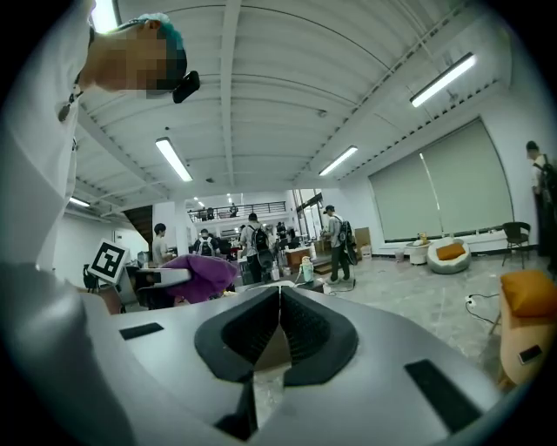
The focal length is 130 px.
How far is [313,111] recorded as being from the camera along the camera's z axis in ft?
5.19

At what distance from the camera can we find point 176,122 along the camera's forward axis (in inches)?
49.23

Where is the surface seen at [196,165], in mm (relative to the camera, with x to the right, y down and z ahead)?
(-1691, -1143, 2319)

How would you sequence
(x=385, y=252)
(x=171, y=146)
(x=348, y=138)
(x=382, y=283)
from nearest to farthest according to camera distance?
1. (x=171, y=146)
2. (x=382, y=283)
3. (x=348, y=138)
4. (x=385, y=252)

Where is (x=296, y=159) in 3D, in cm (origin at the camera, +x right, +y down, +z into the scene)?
(41.0, -144.3, 293.1)

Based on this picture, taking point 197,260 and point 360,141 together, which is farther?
point 360,141

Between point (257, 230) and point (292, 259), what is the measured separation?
1.48 m

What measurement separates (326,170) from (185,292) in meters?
3.29

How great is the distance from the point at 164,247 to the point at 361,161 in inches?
212.05

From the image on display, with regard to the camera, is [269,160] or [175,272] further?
[269,160]

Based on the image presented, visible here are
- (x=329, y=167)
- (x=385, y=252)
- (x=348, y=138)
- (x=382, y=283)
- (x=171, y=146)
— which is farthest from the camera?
(x=385, y=252)

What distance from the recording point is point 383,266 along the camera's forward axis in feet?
8.57

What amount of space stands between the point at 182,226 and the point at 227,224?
5.114 ft

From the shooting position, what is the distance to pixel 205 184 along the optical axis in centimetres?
320.9

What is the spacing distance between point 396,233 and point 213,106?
15.949ft

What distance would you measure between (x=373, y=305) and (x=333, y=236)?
1.42m

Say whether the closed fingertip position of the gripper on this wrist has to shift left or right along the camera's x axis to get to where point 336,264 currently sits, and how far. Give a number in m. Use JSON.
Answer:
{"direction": "right", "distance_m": 1.195}

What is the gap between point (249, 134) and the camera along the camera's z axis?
6.240 ft

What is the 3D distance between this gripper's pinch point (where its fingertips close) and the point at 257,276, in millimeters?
2729

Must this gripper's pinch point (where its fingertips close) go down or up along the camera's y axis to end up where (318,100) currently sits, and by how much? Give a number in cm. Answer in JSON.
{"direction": "up", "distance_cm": 170.7}

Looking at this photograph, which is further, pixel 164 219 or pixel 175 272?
pixel 164 219

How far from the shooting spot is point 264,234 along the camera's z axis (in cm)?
253.2

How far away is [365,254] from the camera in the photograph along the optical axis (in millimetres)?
3479

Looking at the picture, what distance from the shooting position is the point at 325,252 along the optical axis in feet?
16.04

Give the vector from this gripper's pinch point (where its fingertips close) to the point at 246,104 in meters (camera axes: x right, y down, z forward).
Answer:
(-0.405, -1.548, 1.227)

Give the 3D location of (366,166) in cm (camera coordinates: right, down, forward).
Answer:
(272.7, -168.1, 348.0)

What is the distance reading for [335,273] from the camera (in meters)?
2.54
